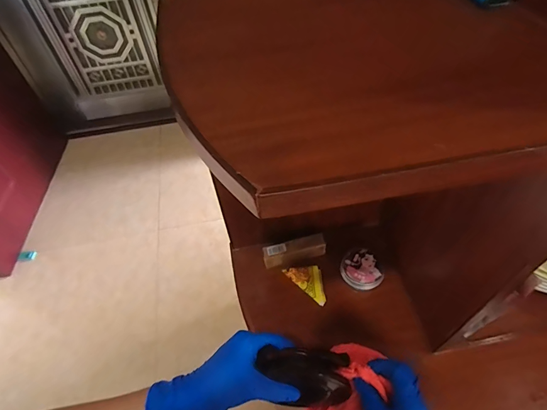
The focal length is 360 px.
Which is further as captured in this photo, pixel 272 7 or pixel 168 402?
pixel 168 402

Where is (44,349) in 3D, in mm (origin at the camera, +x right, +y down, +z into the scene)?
(-962, 607, 1495)

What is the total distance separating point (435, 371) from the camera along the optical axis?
1.674 ft

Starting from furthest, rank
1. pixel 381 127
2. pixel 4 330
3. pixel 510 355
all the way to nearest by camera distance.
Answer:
pixel 4 330 > pixel 510 355 > pixel 381 127

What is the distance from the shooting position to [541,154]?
18.1 cm

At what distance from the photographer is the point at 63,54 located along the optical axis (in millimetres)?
1939

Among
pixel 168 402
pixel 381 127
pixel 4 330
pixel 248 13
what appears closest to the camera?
pixel 381 127

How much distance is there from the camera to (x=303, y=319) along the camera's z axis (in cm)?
56.2

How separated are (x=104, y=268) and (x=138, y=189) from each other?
0.443m

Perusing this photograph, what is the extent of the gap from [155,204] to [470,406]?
1641 mm

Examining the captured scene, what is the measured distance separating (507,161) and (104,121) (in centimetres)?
249.7

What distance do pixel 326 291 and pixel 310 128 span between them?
44.0cm

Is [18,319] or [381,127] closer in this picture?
[381,127]

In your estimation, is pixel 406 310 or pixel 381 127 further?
pixel 406 310

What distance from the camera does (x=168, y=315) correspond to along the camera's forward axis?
159.3 centimetres

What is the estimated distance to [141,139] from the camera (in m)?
2.058

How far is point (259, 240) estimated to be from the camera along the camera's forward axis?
63.4 cm

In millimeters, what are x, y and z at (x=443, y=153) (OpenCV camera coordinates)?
(85, -26, 178)

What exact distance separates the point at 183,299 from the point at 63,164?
1072 mm

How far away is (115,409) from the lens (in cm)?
36.8

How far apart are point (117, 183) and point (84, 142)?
418mm

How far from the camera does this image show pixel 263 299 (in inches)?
23.51

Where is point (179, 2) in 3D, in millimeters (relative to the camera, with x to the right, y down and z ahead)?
(-79, -170, 299)
